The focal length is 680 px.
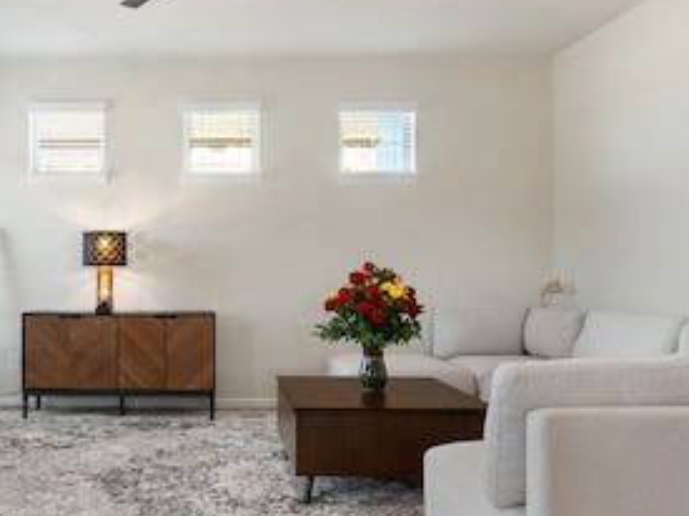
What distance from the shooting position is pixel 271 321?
18.6 ft

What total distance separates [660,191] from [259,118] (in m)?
2.92

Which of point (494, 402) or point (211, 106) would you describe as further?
point (211, 106)

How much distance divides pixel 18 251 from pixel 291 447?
325 centimetres

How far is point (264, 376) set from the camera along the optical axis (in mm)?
5655

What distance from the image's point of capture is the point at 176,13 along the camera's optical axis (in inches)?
177

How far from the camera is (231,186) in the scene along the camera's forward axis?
18.4 ft

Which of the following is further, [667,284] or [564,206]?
[564,206]

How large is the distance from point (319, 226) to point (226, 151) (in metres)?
1.00

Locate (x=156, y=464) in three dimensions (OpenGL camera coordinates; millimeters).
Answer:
(-1113, -1210, -3852)

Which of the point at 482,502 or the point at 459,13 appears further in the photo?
the point at 459,13

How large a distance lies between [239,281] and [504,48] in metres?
2.85

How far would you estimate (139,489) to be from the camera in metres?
3.39

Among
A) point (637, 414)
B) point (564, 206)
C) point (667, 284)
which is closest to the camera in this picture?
point (637, 414)

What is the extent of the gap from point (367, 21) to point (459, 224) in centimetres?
191

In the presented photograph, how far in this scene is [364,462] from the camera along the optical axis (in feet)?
11.0

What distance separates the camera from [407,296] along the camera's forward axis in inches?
150

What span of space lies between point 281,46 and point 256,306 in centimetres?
210

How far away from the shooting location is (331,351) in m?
5.72

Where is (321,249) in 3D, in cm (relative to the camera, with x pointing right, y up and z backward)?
(-23, 7, -576)

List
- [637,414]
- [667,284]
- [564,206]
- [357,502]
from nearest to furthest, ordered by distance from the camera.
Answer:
1. [637,414]
2. [357,502]
3. [667,284]
4. [564,206]

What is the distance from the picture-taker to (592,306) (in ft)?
18.3

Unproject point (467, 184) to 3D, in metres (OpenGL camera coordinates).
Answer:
(0.96, 0.61, -5.99)
